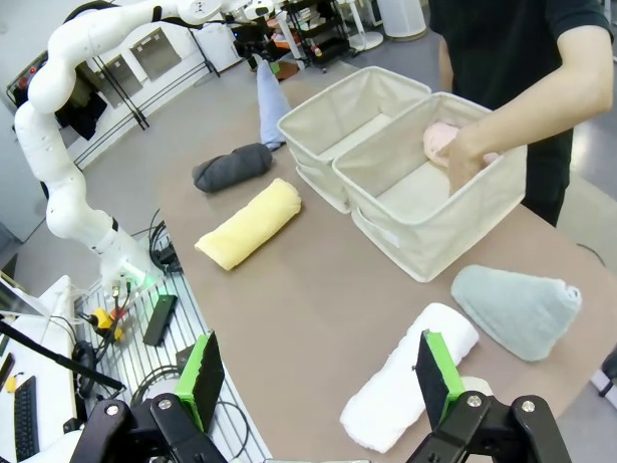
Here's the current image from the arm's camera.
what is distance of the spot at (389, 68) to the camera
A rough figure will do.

109 inches

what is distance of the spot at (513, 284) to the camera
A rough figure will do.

15 inches

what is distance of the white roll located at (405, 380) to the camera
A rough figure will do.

16 inches

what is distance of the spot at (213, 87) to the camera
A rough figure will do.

148 inches

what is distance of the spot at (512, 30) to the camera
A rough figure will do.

20 inches

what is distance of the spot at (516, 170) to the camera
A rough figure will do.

20 inches

